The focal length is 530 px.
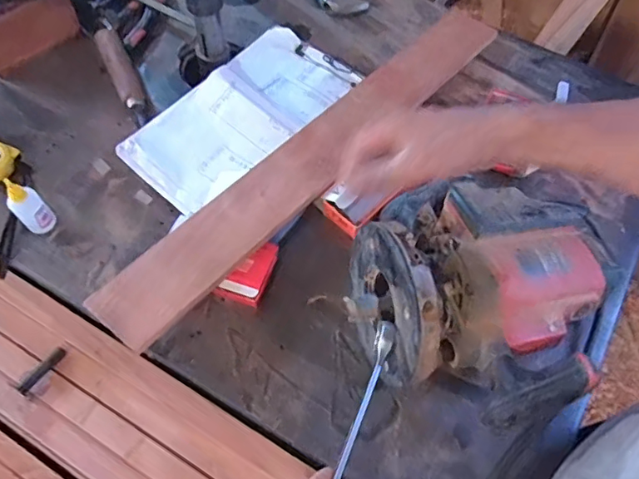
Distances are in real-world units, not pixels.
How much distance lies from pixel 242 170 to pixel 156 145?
11.5 cm

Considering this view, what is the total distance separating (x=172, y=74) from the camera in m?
0.753

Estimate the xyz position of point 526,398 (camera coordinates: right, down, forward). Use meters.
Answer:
(0.176, 0.135, 0.450)

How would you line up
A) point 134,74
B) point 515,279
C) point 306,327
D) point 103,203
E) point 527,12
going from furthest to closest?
point 527,12, point 134,74, point 103,203, point 306,327, point 515,279

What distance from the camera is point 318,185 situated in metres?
0.628

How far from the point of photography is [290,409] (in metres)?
0.547

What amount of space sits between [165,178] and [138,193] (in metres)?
0.040

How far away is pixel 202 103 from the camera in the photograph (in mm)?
703

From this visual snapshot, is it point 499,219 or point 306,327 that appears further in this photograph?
point 306,327

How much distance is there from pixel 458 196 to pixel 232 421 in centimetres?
33.5

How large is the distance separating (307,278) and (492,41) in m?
0.475

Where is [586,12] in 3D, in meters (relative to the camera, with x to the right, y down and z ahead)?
(0.702, -0.595, 1.407)

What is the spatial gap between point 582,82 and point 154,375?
70.5 centimetres

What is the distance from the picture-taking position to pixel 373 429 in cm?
54.0

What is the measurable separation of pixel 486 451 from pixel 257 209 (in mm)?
356

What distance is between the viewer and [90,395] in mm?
576

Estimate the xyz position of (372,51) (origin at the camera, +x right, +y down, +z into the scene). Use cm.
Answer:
(7.8, -27.9, 79.0)

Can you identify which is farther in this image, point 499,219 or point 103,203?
point 103,203

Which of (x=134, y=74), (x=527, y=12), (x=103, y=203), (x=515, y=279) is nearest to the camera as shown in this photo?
(x=515, y=279)

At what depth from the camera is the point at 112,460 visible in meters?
0.546

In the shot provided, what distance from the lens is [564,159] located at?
408mm

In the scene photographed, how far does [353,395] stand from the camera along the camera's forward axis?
0.554 metres

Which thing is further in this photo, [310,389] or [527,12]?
[527,12]
